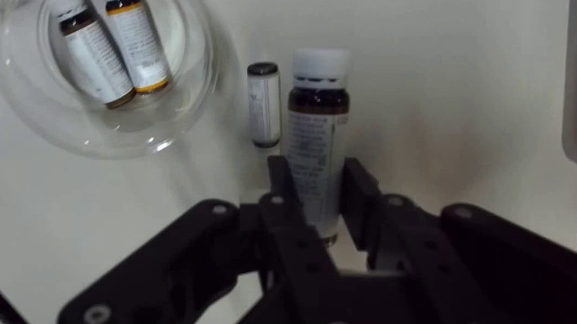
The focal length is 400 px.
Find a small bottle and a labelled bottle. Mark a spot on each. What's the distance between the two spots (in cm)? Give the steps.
Small bottle: pixel (95, 58), depth ≈ 26.1 cm
Labelled bottle: pixel (319, 99), depth ≈ 15.1 cm
Offset in the image plane ≈ 13.0 cm
Depth offset = 26.1 − 15.1 = 11.0 cm
Total distance = √(offset in the image plane² + depth offset²) = √(13.0² + 11.0²) = 17.0 cm
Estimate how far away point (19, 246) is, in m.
0.334
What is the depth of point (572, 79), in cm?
39.8
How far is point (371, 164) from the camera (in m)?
0.382
